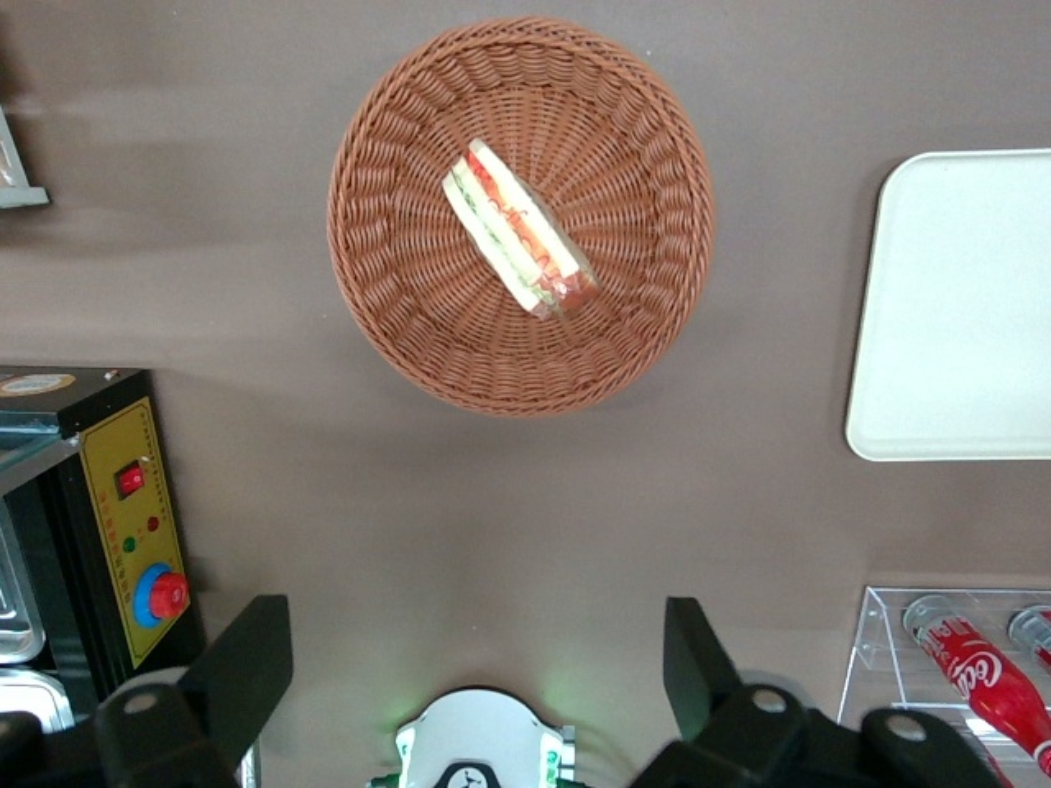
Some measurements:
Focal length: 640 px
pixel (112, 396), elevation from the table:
0.06 meters.
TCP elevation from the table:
0.42 meters.
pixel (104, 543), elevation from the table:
0.11 meters.
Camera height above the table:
0.55 meters.
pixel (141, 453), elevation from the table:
0.04 meters.
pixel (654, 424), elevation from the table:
0.00 meters.
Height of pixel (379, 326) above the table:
0.05 meters.
